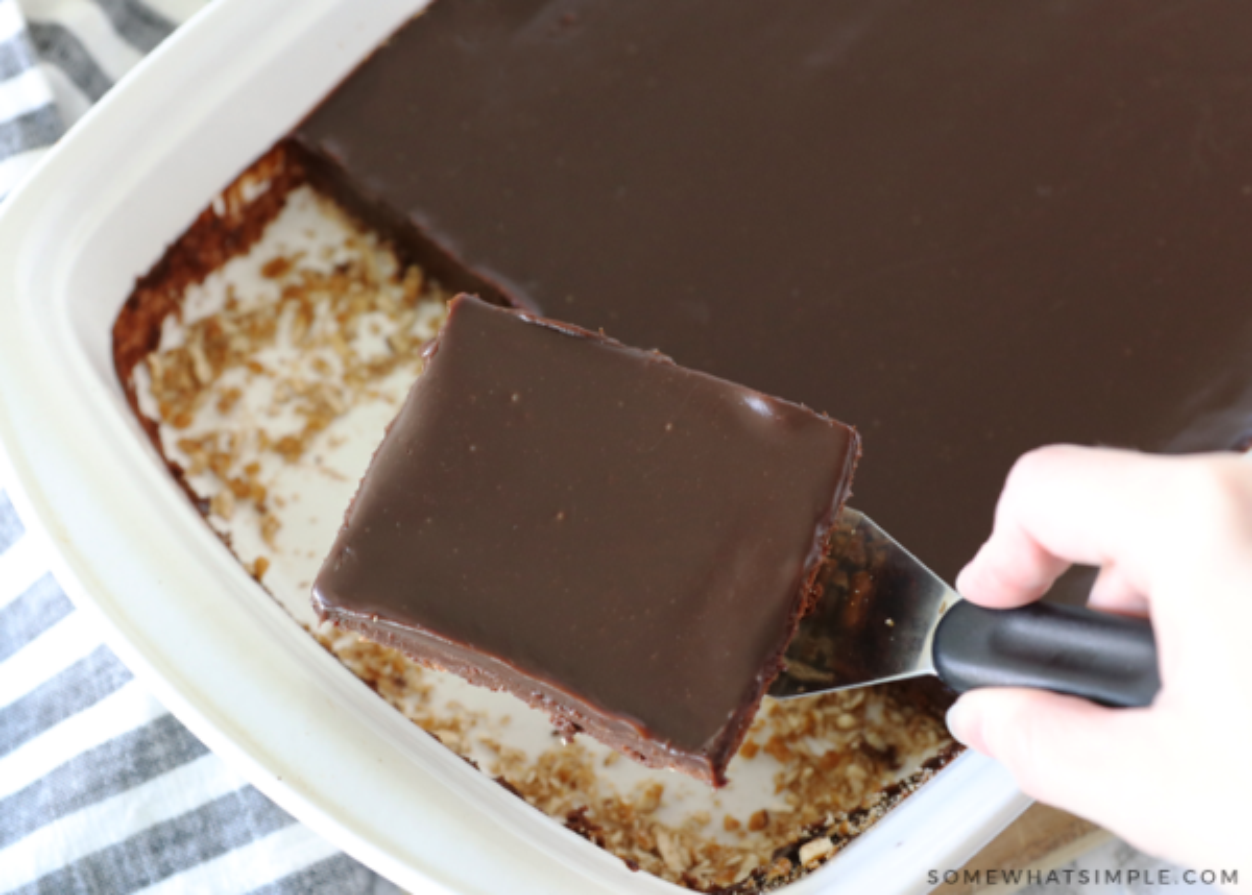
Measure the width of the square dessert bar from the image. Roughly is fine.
9 cm
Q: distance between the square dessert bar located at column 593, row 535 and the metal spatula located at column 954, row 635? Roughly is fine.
7 cm
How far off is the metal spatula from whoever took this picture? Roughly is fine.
29 cm
